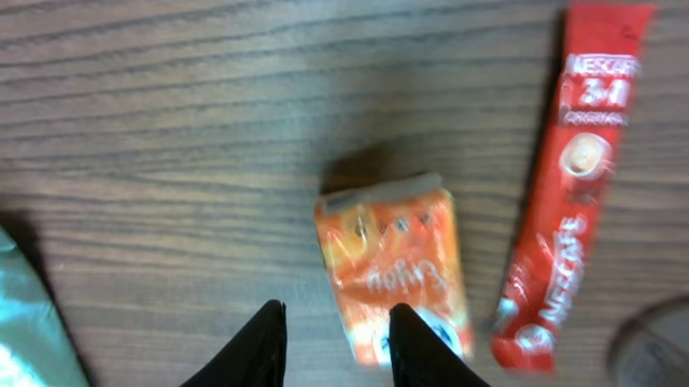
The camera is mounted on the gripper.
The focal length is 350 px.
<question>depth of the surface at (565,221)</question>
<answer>approximately 5.7 in</answer>
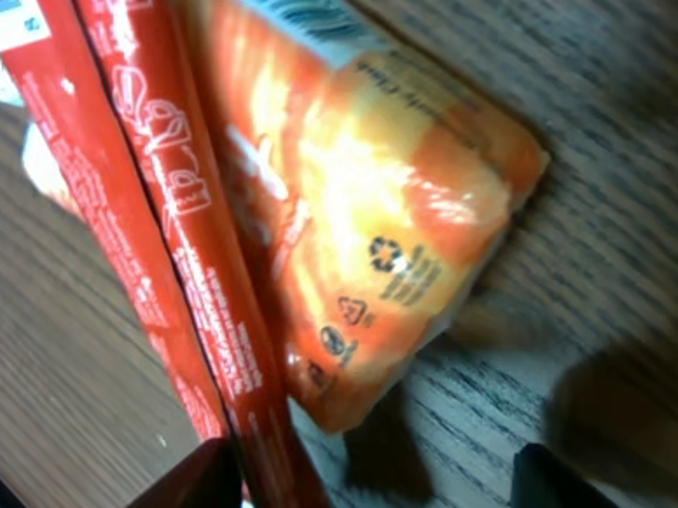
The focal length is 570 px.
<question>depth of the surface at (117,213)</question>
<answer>approximately 3.2 in</answer>
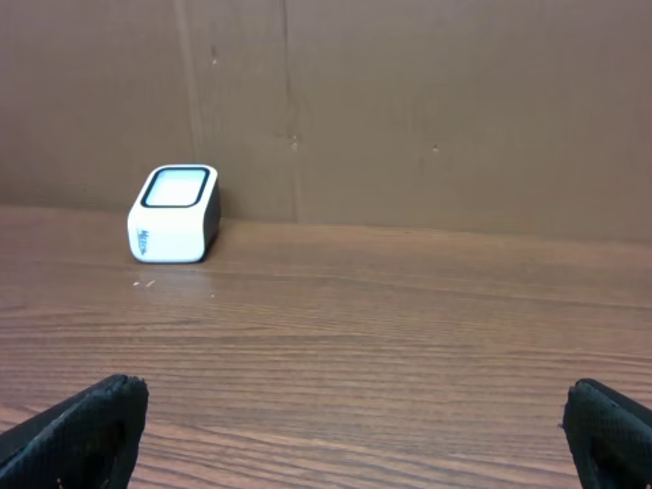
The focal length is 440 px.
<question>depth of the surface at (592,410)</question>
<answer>approximately 3.2 in</answer>
